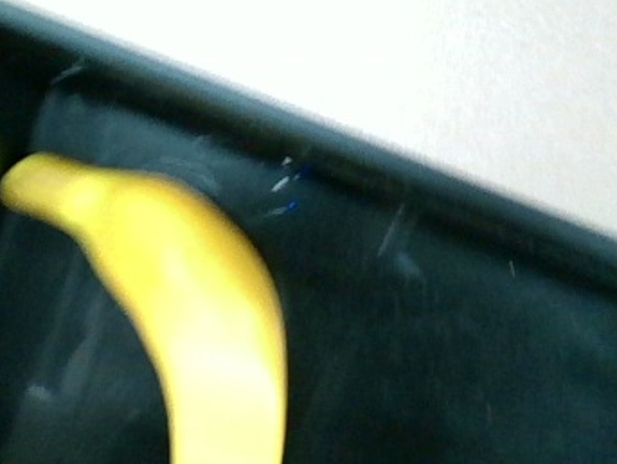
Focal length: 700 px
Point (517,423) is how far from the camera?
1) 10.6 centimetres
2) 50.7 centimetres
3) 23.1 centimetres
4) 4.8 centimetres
3
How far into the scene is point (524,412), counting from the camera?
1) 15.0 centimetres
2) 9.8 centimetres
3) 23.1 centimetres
3
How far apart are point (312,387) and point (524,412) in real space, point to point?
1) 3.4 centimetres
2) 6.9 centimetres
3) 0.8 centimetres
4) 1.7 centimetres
2
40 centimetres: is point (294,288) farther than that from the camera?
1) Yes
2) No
2
